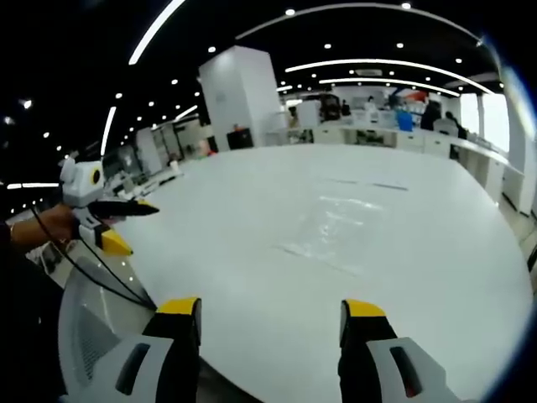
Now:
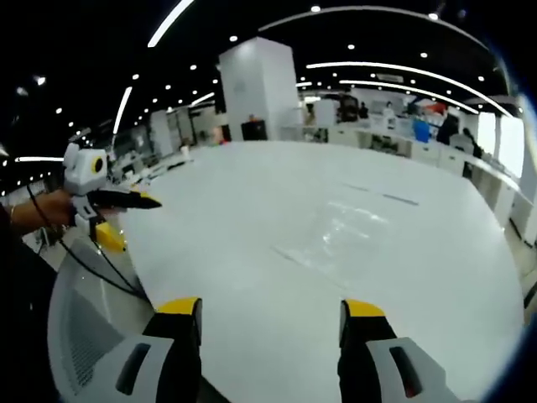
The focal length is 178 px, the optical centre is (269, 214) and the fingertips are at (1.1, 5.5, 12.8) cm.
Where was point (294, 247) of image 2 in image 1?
[291, 242]
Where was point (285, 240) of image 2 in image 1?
[283, 236]
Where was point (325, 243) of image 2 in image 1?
[322, 235]
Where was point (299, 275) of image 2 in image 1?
[300, 266]
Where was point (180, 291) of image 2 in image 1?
[182, 293]
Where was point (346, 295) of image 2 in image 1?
[347, 278]
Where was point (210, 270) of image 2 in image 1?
[212, 271]
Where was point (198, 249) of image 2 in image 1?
[199, 253]
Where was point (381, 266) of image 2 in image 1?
[378, 249]
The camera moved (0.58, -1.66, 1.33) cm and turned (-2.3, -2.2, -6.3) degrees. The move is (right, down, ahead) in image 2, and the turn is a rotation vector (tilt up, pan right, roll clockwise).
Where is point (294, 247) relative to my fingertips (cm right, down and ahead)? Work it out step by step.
Same point in image 1: (291, 242)
Lens distortion: small
Without the rotation = (291, 242) rotated by (2.3, 2.2, 6.3) degrees = (295, 237)
Parallax in y = 237 − 247 = -10 px
Pixels from centre = 237 − 214 = 23 px
Depth = (focal length × move down − pixels from centre × move ahead) / parallax = (178 × (-1.66) − 23 × 1.33) / (-10) = (-295.48 − 30.59) / (-10) = -326.07 / (-10) = 32.6 cm
Right of the camera ≈ 4.7 cm
Down from the camera ≈ 6.2 cm
From the fingertips = (right, down, depth) − fingertips = (4.7, 6.2, 32.6) − (1.1, 5.5, 12.8) = (3.6, 0.7, 19.8) cm
Would closing now pinch that exact spot? no
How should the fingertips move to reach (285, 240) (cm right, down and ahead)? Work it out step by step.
Same point in image 1: (283, 236)
Lens distortion: small
Without the rotation = (283, 236) rotated by (2.3, 2.2, 6.3) degrees = (288, 231)
Parallax in y = 231 − 240 = -9 px, too small to triangulate
Estimated depth ≈ 34.1 cm
Right of the camera ≈ 3.2 cm
Down from the camera ≈ 5.1 cm
From the fingertips = (right, down, depth) − fingertips = (3.2, 5.1, 34.1) − (1.1, 5.5, 12.8) = (2.1, -0.4, 21.3) cm
Would closing now pinch that exact spot? no
